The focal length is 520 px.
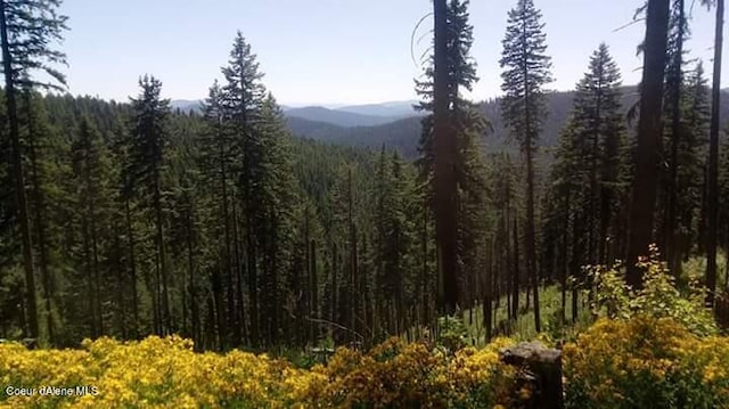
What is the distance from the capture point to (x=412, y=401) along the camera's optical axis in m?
4.59

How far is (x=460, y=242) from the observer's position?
2878cm

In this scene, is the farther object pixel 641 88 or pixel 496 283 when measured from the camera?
pixel 496 283

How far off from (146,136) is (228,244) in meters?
6.83

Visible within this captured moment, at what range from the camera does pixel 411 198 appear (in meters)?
36.5

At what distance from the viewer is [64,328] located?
34375 mm

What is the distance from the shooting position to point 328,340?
8.28 m

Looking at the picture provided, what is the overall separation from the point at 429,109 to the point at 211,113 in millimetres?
11126

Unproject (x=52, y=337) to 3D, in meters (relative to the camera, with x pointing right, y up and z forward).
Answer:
(-14.57, -6.23, 24.19)

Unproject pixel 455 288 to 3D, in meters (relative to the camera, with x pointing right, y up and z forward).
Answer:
(1.55, -1.44, 8.83)

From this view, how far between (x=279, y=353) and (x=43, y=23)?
43.3 ft

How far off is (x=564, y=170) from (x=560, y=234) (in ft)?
48.7

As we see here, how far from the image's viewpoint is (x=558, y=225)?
144ft

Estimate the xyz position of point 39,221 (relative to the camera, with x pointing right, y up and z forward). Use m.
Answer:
(-14.89, -0.78, 23.69)

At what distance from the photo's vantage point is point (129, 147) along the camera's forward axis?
85.9ft

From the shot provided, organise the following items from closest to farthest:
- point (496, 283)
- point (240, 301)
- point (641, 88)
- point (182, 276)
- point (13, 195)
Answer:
point (641, 88) < point (13, 195) < point (240, 301) < point (496, 283) < point (182, 276)

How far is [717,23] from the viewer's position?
14.8 meters

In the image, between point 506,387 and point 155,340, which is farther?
point 155,340

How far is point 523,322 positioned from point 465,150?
8.27 metres

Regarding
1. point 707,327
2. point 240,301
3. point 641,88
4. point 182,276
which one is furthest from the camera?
point 182,276

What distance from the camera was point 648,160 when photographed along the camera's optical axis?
8.55 meters

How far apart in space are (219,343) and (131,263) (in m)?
12.4

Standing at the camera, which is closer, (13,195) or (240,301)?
(13,195)
